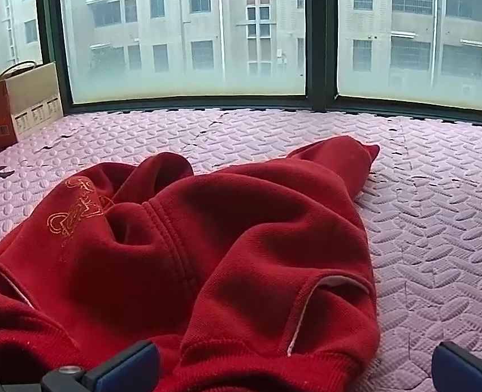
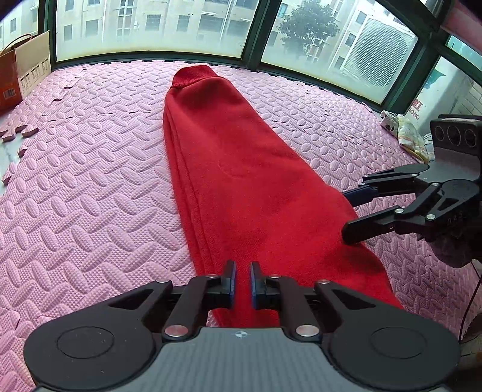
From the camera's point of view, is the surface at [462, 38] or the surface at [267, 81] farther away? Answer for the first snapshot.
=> the surface at [267, 81]
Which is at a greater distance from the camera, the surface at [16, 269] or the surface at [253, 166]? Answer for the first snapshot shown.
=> the surface at [253, 166]
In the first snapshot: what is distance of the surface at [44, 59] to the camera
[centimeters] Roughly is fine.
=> 86 cm
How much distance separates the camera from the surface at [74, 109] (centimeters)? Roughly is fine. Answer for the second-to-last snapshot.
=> 91 cm
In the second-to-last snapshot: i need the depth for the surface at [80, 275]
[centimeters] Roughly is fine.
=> 26 cm
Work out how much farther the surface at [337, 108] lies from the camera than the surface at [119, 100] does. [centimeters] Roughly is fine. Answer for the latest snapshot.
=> 21 cm
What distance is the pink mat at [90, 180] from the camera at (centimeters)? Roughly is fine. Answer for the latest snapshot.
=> 19 cm
